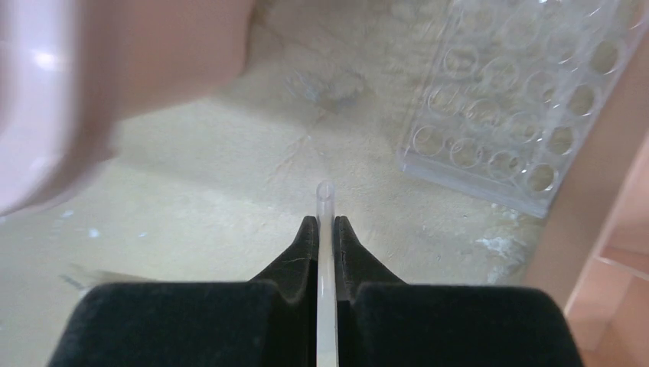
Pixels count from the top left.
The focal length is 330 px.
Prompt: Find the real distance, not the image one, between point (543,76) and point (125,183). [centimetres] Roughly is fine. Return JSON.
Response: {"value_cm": 26}

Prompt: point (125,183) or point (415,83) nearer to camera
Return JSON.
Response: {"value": "point (415,83)"}

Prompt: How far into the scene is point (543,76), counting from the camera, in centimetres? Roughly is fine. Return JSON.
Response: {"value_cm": 17}

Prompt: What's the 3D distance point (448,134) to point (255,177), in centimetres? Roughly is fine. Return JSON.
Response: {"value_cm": 12}

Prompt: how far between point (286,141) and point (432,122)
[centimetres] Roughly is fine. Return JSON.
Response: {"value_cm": 9}

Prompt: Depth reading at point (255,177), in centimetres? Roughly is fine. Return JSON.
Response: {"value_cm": 21}

